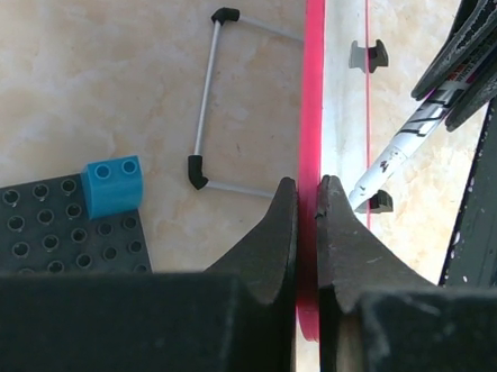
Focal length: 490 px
width of the blue brick at <113, 184>? Answer in a sentence.
Answer:
The true width of the blue brick at <113, 184> is 1.4 in.
Find the depth of the dark grey studded plate at <17, 229>. Answer in a sentence.
Answer:
The distance between the camera and the dark grey studded plate at <17, 229> comes out to 11.3 in.
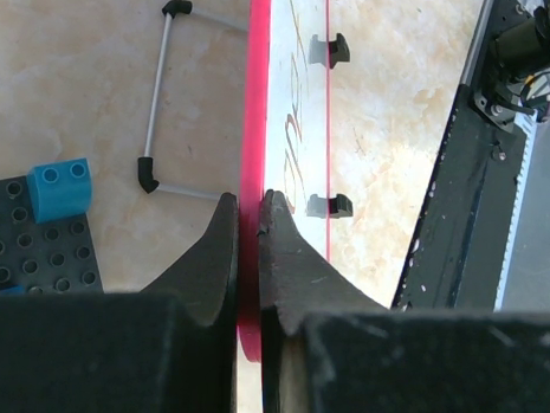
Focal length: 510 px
Find the depth of the blue brick at <58, 180>. Answer in a sentence.
Answer:
The distance between the camera and the blue brick at <58, 180> comes out to 11.7 in.
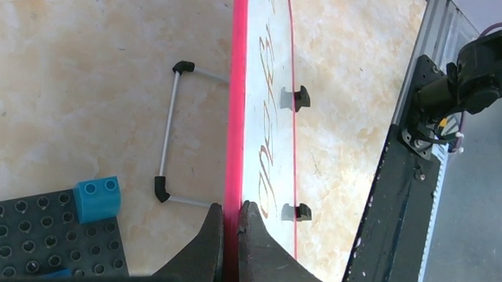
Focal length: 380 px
Find the depth of the small blue brick at <97, 194>. Answer in a sentence.
Answer:
The distance between the camera and the small blue brick at <97, 194> comes out to 11.8 in.
